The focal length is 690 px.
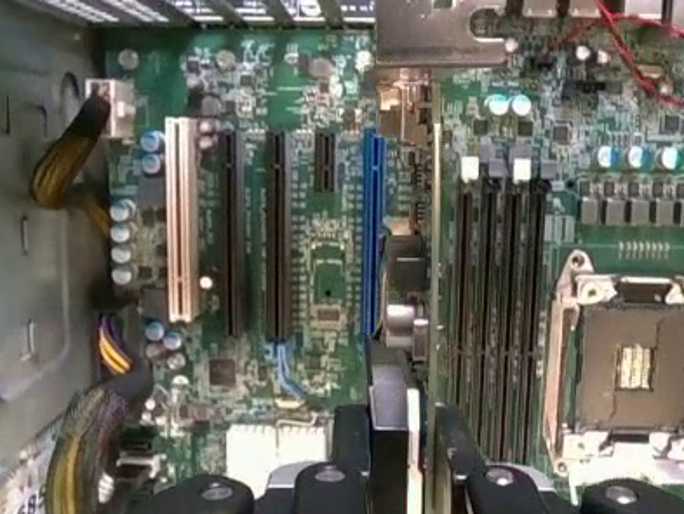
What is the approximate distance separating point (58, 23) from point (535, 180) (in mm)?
198

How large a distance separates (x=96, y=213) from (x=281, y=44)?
10.7cm

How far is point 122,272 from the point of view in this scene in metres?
0.29

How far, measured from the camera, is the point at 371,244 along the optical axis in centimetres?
28.7

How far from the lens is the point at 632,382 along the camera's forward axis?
0.30m

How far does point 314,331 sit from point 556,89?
0.14 metres

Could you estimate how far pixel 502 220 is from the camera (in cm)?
29.0

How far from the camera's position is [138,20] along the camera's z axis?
26.8 centimetres

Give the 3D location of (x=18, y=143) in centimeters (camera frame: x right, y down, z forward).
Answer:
(-11.4, -4.0, 24.0)

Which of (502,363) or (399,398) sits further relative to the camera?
(502,363)

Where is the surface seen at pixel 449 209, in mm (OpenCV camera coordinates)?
(46, -20, 291)

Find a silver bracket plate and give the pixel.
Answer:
[439,14]

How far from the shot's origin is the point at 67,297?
28.0 centimetres

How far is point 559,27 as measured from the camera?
276 millimetres

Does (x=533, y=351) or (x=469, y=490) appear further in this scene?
(x=533, y=351)

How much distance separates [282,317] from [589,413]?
0.14m

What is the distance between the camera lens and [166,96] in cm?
29.1

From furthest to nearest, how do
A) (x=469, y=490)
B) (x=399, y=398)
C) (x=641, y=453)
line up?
(x=641, y=453) > (x=399, y=398) > (x=469, y=490)
